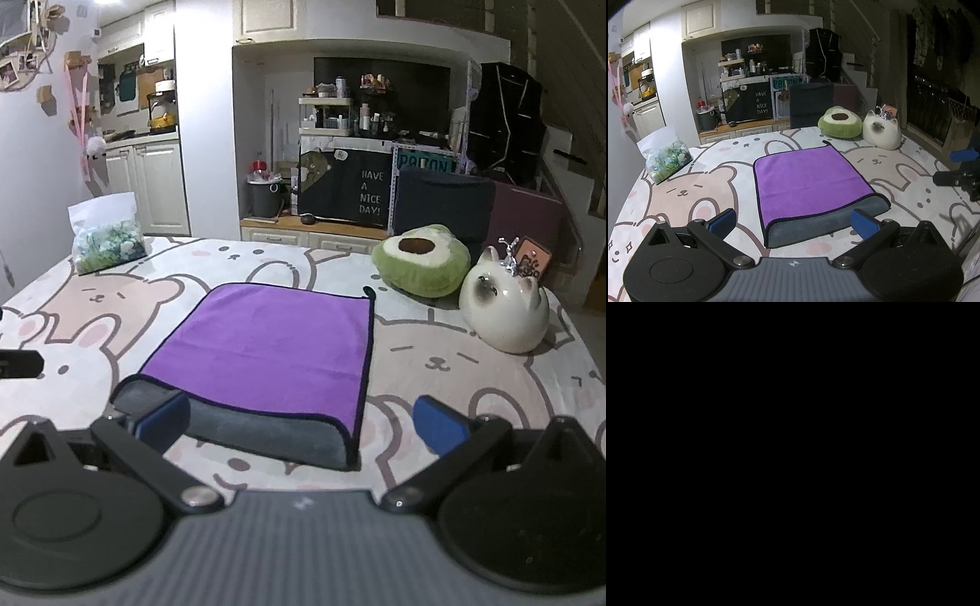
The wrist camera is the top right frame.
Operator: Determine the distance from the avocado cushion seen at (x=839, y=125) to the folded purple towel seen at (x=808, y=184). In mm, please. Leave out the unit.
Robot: 292
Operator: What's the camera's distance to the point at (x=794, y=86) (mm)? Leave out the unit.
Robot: 1188
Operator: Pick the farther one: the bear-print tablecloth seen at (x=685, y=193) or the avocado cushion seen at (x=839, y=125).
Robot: avocado cushion
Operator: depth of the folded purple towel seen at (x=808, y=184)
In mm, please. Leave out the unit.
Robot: 458
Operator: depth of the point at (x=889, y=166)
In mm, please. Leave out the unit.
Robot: 519
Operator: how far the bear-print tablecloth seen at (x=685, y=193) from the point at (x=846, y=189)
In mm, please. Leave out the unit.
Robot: 459
